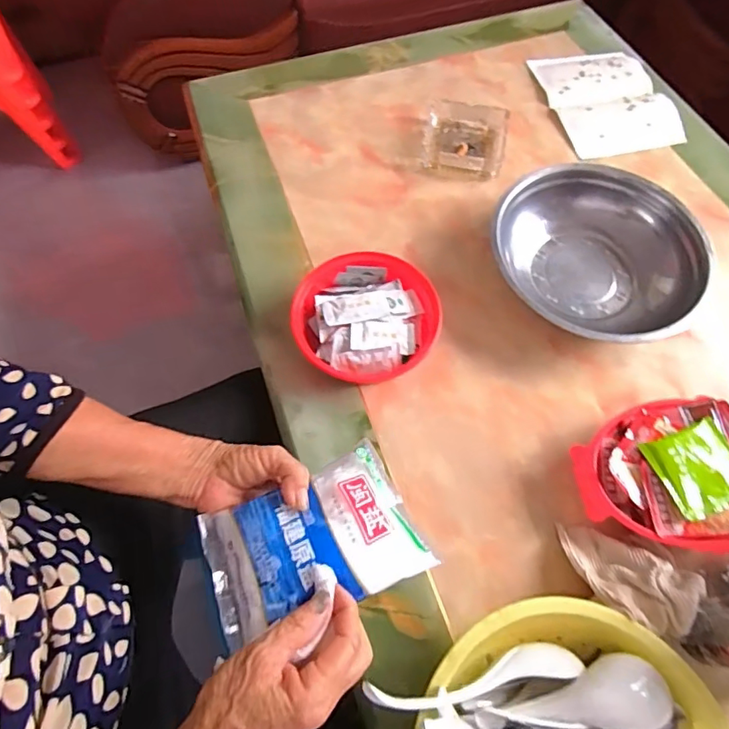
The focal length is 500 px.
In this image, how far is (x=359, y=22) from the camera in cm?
115.8

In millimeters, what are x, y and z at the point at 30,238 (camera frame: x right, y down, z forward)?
(-965, -367, 1420)

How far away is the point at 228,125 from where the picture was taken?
2.567 feet

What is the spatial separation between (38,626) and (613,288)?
0.674m

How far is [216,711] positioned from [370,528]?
0.144 m

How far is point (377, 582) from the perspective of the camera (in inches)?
15.45

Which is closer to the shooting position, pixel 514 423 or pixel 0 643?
pixel 0 643

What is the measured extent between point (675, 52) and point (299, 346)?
133.9cm

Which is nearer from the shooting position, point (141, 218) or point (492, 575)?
point (492, 575)

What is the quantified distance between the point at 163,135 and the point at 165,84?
16.7cm

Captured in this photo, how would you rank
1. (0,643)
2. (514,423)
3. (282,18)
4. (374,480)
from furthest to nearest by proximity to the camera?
(282,18) > (514,423) > (374,480) > (0,643)

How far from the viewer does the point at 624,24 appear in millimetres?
1259

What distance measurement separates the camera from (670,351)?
610mm

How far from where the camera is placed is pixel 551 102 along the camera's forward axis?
804 millimetres

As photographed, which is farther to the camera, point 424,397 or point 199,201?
point 199,201

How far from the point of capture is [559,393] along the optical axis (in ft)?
1.965

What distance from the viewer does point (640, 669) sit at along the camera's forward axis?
43.4cm

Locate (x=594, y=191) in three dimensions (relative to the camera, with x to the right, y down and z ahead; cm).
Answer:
(30.6, -23.2, 64.8)

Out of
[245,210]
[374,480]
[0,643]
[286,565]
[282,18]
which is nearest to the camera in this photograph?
[0,643]

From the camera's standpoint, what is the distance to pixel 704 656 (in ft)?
1.484

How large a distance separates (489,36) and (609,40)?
0.222 meters

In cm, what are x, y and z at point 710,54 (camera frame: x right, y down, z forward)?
(84.5, -76.1, 115.6)

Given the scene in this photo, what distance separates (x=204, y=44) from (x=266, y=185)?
25.63 inches
